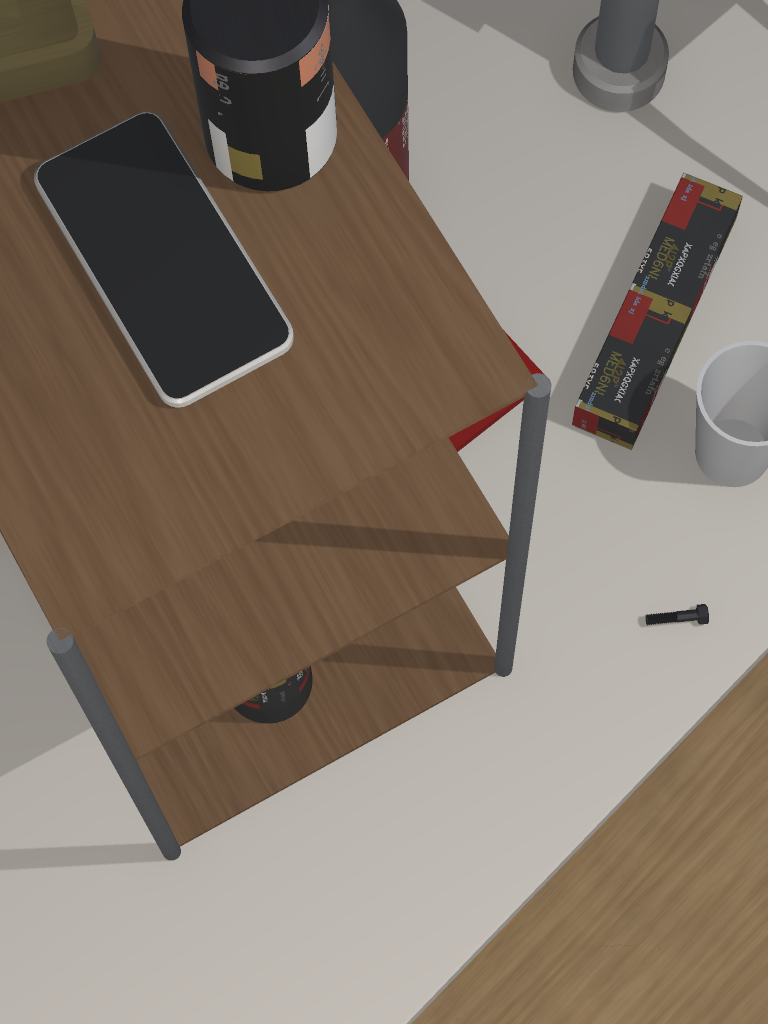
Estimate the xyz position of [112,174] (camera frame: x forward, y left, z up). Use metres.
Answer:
(1.141, 0.134, 0.166)

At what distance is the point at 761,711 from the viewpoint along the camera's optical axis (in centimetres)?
254.5

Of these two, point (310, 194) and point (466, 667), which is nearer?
point (310, 194)

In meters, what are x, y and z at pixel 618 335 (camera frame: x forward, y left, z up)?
(1.626, -0.164, 0.124)

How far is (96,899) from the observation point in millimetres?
1539

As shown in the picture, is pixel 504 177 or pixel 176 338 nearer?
pixel 176 338

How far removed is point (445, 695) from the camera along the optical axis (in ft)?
5.171

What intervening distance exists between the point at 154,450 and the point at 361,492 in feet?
0.904

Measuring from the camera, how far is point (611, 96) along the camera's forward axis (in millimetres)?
1703

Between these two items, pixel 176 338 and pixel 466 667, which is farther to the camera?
pixel 466 667

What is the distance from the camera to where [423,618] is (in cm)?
159.4

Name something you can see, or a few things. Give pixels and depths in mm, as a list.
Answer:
- phone [163,259]: 1125 mm
- cup [734,413]: 1632 mm

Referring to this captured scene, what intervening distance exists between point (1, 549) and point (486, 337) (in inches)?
23.82

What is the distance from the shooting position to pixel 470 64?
174.2 centimetres

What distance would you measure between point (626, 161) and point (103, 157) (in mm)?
658

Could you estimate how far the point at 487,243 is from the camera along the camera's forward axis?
1693 millimetres

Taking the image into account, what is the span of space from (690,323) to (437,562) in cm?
41.2

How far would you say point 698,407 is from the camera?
60.44 inches
